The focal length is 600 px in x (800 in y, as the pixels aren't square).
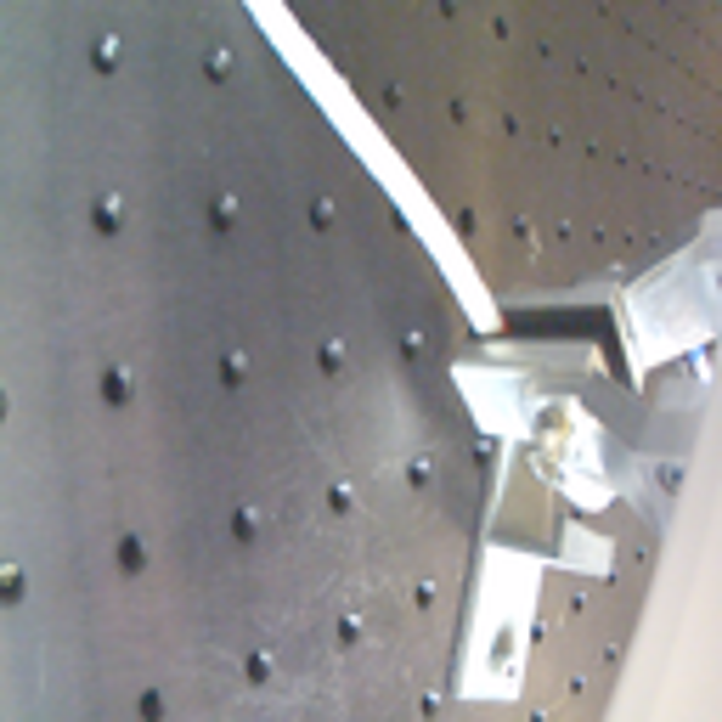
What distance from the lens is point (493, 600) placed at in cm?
16.3

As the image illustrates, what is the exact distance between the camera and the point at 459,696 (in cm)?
15.7

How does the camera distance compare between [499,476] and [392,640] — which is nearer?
[392,640]

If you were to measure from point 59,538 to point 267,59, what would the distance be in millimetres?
87

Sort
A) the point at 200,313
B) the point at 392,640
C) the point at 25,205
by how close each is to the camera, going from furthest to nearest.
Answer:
the point at 392,640, the point at 200,313, the point at 25,205

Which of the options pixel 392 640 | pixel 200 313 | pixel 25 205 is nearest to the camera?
pixel 25 205

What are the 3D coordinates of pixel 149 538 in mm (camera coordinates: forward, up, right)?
(110, -25, -40)

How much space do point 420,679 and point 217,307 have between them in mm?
90

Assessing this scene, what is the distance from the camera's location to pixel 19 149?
9.5cm

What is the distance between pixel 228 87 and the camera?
0.397 ft

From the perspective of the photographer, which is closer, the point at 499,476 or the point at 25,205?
the point at 25,205

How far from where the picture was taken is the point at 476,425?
6.47 inches

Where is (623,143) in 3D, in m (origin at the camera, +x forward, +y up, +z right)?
(0.223, 0.068, 0.108)

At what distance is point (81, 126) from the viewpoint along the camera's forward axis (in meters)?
0.102

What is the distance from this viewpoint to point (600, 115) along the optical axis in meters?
0.212

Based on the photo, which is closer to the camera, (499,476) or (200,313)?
(200,313)

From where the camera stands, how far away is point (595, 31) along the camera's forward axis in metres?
0.214

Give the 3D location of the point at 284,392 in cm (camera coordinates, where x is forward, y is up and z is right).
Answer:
(12.9, -0.4, -1.6)

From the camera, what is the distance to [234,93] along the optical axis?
122 millimetres

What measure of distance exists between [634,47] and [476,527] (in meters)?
0.181

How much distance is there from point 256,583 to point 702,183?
27.7 cm

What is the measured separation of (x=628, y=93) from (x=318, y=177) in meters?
0.166

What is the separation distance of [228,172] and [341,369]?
42 mm
